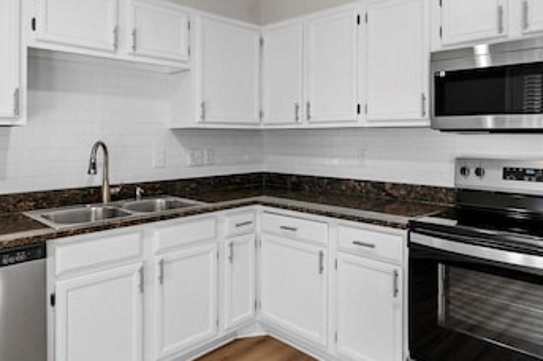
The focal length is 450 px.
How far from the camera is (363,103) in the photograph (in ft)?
9.12

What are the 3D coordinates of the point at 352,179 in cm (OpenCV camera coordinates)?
(60, -1, 327)

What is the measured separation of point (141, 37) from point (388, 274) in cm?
203

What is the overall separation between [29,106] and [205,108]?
1058mm

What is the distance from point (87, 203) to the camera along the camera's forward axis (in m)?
2.89

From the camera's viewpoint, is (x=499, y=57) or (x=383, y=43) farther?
(x=383, y=43)

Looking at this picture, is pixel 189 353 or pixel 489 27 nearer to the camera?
pixel 489 27

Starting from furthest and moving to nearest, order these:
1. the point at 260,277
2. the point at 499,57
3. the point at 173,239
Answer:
1. the point at 260,277
2. the point at 173,239
3. the point at 499,57

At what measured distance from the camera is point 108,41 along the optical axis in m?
2.62

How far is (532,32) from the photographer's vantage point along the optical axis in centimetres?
205

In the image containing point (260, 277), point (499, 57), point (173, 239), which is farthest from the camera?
point (260, 277)

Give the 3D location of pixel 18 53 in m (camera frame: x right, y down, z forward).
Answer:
(-1.26, -0.65, 2.28)

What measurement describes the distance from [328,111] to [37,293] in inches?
76.3

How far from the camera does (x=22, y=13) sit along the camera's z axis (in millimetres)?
2280

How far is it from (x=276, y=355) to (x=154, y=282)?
948 mm

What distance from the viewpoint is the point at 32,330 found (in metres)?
2.11

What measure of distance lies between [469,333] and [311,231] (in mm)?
1032

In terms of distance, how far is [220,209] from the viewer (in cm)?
284

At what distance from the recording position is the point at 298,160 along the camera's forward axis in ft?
12.0

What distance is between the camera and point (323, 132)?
3450mm

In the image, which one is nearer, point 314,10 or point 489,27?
point 489,27

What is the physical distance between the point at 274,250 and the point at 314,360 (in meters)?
0.71

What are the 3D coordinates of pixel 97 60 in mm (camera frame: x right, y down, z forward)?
(-1069, -748, 2778)
